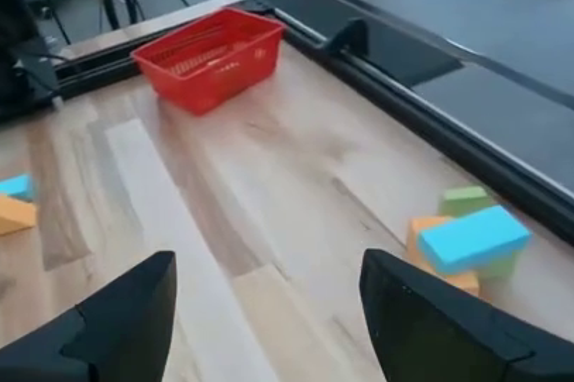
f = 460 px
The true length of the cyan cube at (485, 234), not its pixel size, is 6.5 cm.
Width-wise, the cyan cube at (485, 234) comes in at 3.4 cm.
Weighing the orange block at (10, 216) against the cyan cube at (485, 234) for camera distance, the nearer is the cyan cube.
